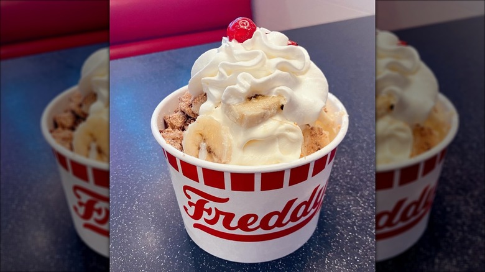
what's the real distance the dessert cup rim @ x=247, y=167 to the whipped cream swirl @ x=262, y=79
Roughly 51 millimetres in a straight line.
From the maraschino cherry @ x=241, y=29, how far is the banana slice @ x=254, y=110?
My estimate is 44 millimetres.
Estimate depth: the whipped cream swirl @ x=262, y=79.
About 378 millimetres from the camera.
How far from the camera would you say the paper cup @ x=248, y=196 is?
That's 382 millimetres.
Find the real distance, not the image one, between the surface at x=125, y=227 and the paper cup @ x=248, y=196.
Looks like 70 millimetres.
